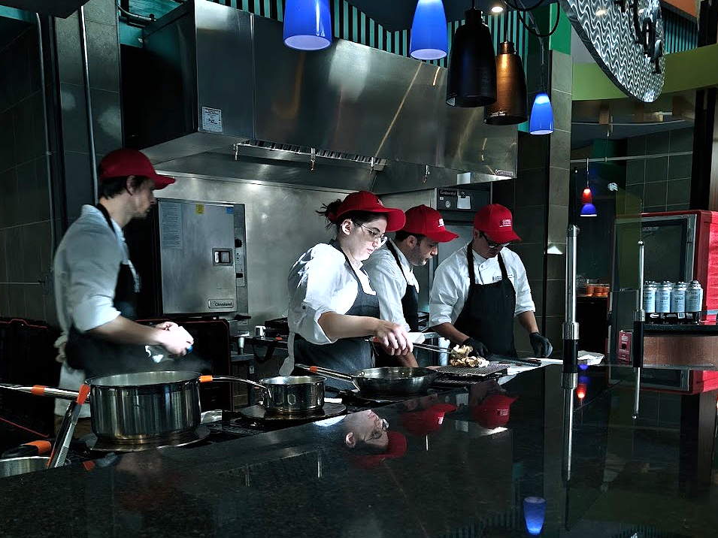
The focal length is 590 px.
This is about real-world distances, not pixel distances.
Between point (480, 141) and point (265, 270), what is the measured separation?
1.80m

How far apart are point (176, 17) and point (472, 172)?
2222mm

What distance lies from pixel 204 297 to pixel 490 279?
5.79ft

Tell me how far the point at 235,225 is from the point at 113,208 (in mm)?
923

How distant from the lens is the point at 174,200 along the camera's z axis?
11.3ft

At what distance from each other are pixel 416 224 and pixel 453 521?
2.87 metres

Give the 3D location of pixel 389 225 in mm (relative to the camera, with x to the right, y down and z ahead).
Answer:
(155, -226, 3037)

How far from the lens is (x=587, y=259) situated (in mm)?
10052

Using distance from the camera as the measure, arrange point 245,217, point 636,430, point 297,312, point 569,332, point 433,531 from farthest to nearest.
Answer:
point 245,217, point 297,312, point 569,332, point 636,430, point 433,531

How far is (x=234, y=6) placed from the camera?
11.4ft

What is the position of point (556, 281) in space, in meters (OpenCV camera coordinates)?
(1.84, 0.11, 5.49)

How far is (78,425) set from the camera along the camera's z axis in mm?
2602

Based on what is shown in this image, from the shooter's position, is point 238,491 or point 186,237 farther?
point 186,237

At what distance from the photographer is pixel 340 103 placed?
3477 millimetres

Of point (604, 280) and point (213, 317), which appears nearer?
point (213, 317)

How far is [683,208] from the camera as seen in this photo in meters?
8.63

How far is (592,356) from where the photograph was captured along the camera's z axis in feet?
9.34

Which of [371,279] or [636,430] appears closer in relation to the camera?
[636,430]

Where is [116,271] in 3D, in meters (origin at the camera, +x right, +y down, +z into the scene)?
(-1.14, 0.01, 2.78)

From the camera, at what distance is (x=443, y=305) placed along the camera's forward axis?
3.65 meters

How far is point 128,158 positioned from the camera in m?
2.86

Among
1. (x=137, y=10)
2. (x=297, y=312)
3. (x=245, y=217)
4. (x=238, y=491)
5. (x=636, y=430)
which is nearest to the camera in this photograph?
(x=238, y=491)

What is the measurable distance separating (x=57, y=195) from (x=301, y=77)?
4.68ft
